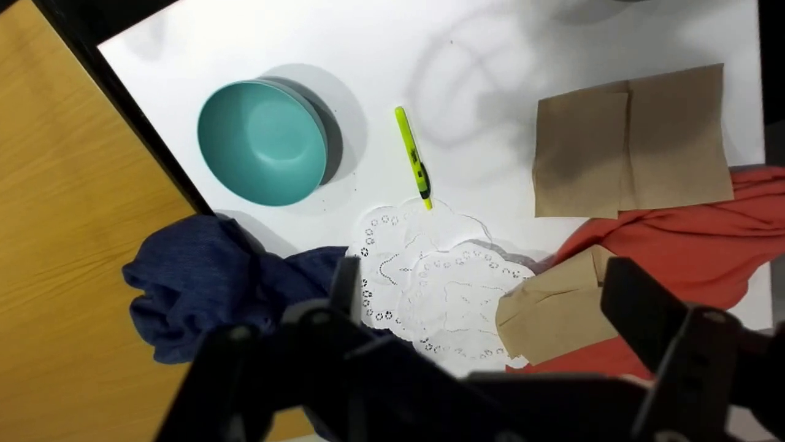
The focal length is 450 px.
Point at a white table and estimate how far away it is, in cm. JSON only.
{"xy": [381, 43], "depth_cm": 55.9}
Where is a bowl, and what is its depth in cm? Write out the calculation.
Location: (264, 143)
Endpoints: (257, 79), (268, 205)
Size in the image = sqrt((268 - 257)**2 + (205 - 79)**2) = 126 px
Physical size ~ 16.7 cm
Depth = focal length * physical size / size in the image = 450 * 16.7 / 126 = 59.6 cm
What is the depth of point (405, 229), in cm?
70.1
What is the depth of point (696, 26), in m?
0.515
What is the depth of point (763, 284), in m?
0.683
